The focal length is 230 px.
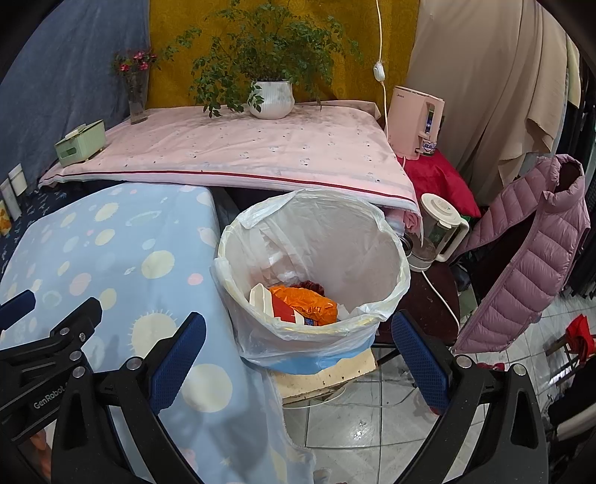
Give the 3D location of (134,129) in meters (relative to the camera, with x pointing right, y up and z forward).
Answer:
(-0.711, 0.520, 0.705)

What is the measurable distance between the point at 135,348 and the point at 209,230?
8.17 inches

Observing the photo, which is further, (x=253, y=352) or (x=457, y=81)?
(x=457, y=81)

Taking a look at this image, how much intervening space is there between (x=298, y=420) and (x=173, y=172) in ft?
2.983

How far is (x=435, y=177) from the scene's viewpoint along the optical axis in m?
0.643

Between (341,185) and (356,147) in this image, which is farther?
(356,147)

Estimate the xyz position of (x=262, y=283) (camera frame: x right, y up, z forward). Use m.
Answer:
(-0.070, -0.062, 0.427)

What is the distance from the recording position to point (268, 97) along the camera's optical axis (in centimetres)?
61.5

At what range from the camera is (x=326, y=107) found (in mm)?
818

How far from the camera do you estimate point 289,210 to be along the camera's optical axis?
373 millimetres

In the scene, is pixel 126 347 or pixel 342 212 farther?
pixel 342 212

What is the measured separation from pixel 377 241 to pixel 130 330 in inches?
14.37

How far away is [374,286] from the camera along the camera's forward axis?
1.201ft

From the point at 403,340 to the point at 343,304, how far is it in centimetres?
36.7

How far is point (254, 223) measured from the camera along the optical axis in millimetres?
339

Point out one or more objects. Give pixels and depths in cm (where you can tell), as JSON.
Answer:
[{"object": "orange wrapper", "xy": [307, 303], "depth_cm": 39.4}, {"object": "potted plant", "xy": [270, 99], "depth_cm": 62.0}, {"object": "pale green box", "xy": [80, 143]}, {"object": "pink water dispenser", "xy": [415, 127]}, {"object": "tiled floor", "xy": [358, 421], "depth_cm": 71.1}, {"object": "trash bin", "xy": [387, 238], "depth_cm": 32.4}]

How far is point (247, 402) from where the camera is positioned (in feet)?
0.588

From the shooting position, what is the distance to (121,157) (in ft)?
1.451
